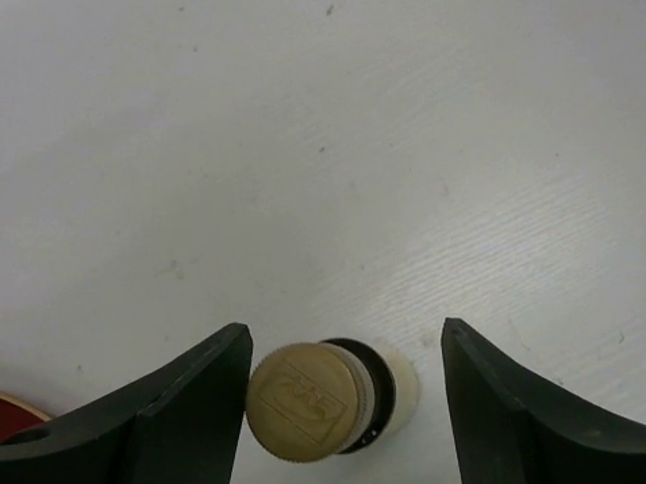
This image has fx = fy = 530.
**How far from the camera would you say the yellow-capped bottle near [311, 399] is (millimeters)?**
Roughly 121 mm.

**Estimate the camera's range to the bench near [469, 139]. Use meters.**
The bench near [469, 139] sits about 0.291 m away.

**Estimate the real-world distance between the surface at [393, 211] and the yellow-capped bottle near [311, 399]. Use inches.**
Just about 7.1 in.

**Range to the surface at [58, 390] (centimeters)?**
The surface at [58, 390] sits about 30.2 cm away.

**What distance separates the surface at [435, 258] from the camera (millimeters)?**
It's 278 mm away.

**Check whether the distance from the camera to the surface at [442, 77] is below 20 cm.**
no

